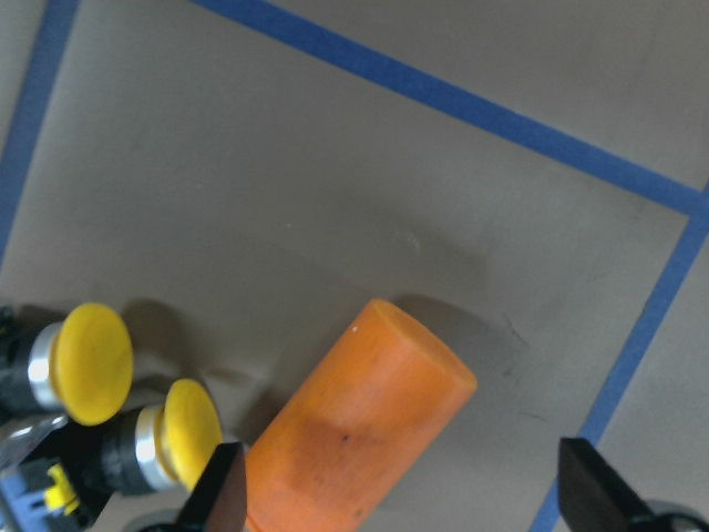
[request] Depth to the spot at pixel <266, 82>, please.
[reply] 175 millimetres
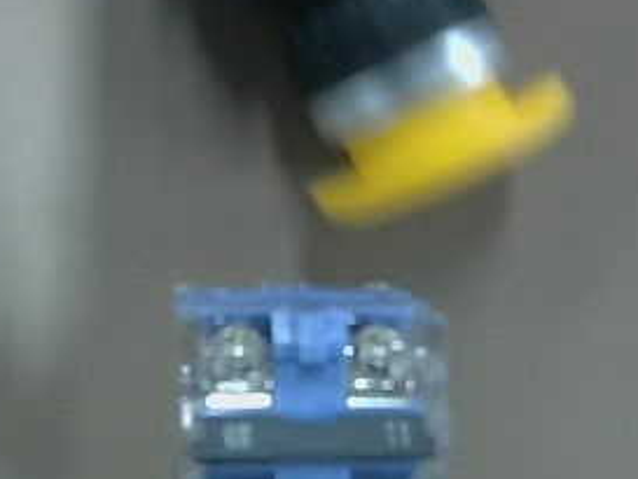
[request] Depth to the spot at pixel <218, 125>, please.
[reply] 175 millimetres
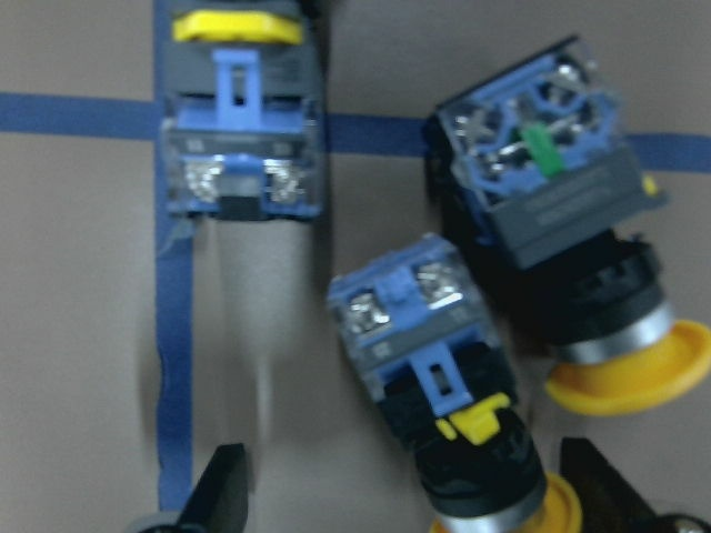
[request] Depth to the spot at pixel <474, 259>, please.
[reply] 137 millimetres
